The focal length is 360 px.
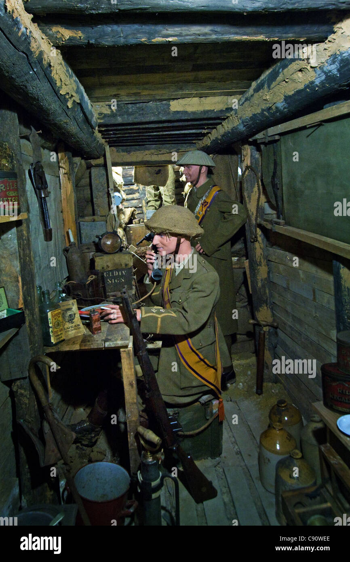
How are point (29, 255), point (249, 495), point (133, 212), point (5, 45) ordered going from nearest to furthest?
point (5, 45)
point (29, 255)
point (249, 495)
point (133, 212)

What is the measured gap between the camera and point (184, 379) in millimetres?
2992

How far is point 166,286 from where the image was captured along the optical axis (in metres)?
3.12

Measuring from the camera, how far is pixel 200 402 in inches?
124

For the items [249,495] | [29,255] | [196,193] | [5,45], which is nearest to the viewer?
[5,45]

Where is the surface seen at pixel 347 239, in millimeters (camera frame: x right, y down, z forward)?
(1265, -303, 2635)

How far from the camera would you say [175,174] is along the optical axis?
11094 mm

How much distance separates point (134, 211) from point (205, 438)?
429 inches

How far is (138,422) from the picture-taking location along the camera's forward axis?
2885mm

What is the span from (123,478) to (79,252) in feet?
8.40

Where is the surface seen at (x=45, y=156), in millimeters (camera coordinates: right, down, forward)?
(-1312, -1263, 3656)

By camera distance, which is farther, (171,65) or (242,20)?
(171,65)

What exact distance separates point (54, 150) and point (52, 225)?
0.89m

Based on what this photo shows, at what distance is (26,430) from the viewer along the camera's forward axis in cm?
250

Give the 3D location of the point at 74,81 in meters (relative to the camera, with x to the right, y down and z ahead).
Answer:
(-0.71, -1.41, 2.54)

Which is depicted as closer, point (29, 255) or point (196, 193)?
point (29, 255)

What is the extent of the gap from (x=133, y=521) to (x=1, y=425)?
128 cm

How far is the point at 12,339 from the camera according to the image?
2.52 meters

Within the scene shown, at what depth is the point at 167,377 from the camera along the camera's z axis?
9.95 ft

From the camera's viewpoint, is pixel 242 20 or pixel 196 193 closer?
pixel 242 20

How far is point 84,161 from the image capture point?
203 inches

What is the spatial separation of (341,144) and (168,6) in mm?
1560

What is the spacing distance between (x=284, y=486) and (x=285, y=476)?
7cm
